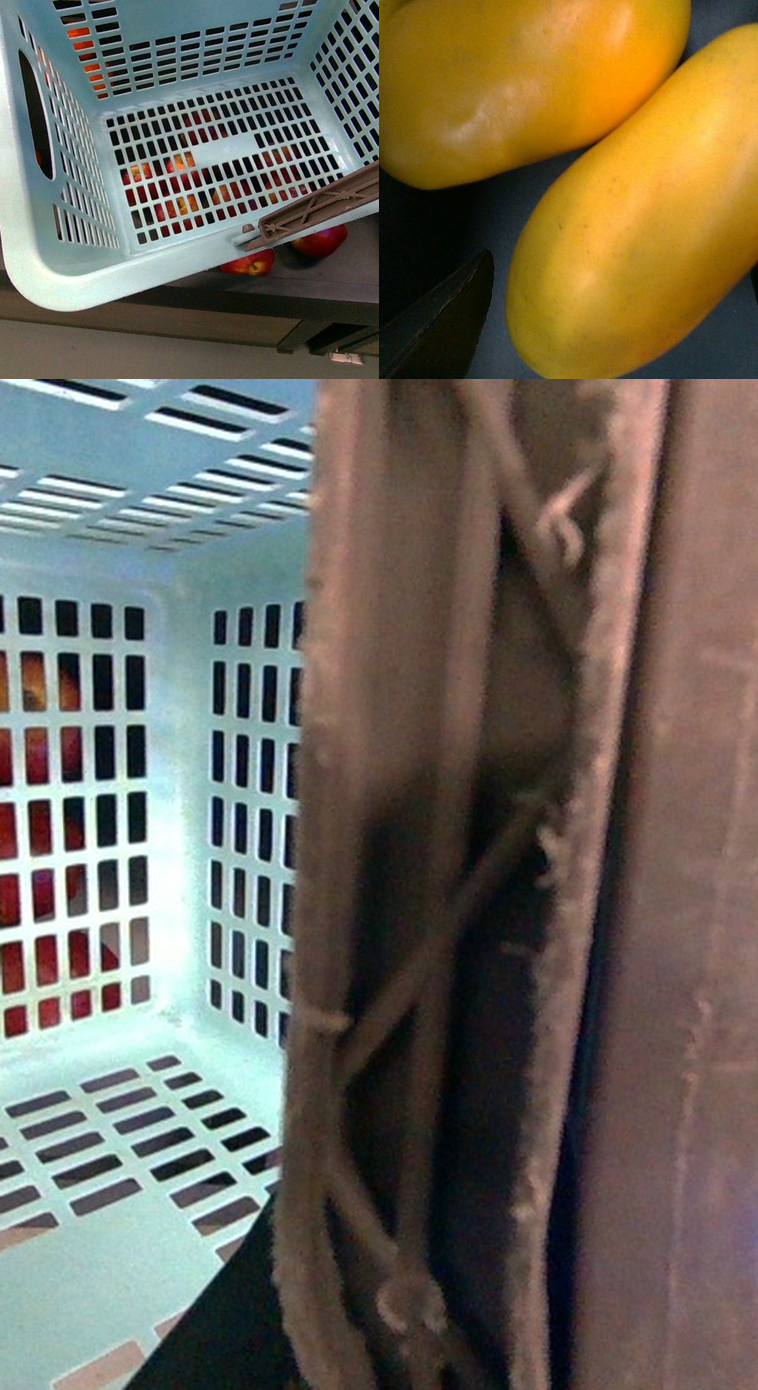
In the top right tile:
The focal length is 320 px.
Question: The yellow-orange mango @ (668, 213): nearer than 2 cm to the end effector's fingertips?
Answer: no

